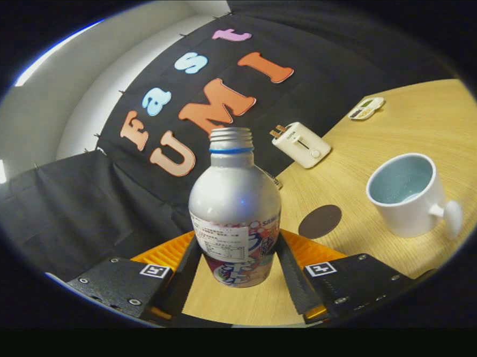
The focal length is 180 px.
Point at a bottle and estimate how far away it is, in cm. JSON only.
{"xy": [235, 212], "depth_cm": 9.4}
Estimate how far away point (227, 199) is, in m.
0.10
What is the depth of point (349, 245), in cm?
15.0
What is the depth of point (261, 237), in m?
0.10
